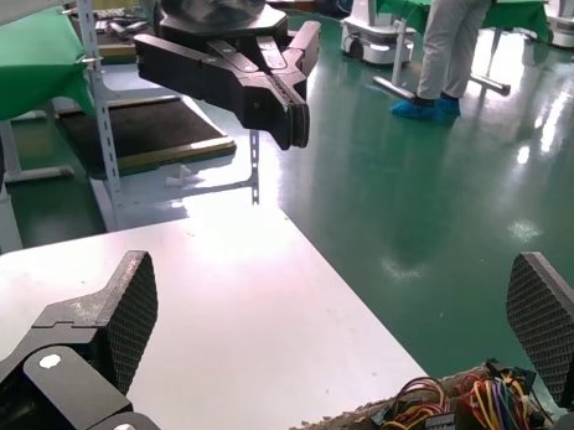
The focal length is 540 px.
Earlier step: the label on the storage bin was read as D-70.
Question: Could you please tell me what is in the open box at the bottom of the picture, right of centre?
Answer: A bundle of colourful wires

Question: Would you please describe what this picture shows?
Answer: A robot gripper's view of a white table and a box of colourful wires, with another black gripper above, a shiny green floor, and a person in blue shoe covers in the background.

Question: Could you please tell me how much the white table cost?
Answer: The photo can't show its price

Question: nearer the camera? the person at (461, 5) or pixel (392, 416)
Answer: Pixel (392, 416).

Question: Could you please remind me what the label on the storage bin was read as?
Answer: The storage bin's label was read as D-70.

Question: Say how far the person at (461, 5) is from pixel (392, 416). Answer in m.
Answer: Approximately 2.93 m.

Question: Camera-to-pixel (418, 267) range? Answer in m.
Answer: Approximately 2.03 m.

